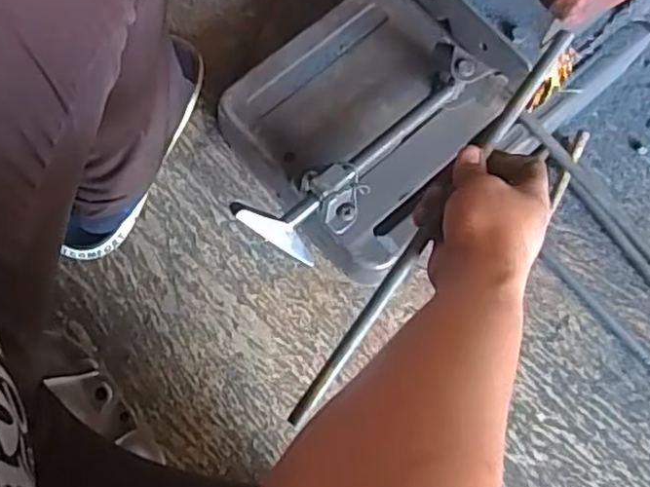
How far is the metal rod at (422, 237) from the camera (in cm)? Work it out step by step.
Opposite edges: (567, 30), (289, 427)
True size ≈ 34.2 cm
Apparent size = √((567 - 289)² + (427 - 30)²) = 485 px
Focal length ≈ 670 px
Distance = focal length × true size / apparent size = 670 × 34.2 / 485 = 47.2 cm
